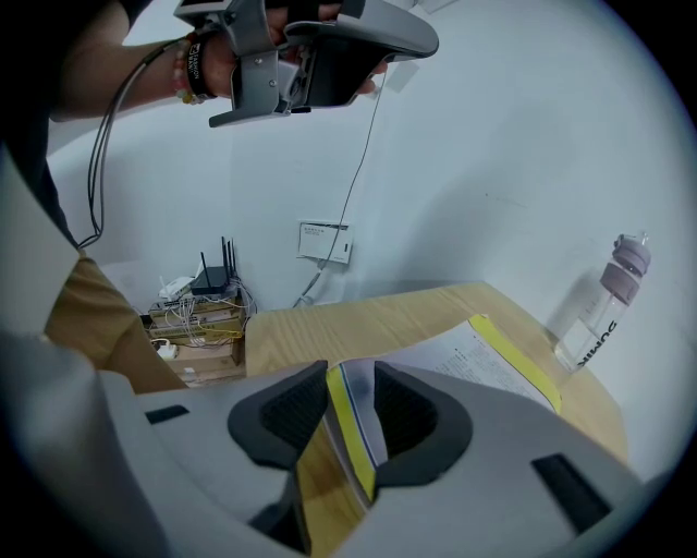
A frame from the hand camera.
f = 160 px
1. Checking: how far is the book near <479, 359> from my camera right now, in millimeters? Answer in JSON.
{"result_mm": 155}
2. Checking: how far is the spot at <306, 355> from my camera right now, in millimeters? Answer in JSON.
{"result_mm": 143}
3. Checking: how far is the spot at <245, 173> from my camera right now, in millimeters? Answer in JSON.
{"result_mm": 650}
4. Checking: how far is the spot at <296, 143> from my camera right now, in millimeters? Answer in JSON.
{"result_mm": 660}
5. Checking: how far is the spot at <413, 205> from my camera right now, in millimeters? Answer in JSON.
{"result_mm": 670}
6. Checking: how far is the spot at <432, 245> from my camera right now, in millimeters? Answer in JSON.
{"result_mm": 613}
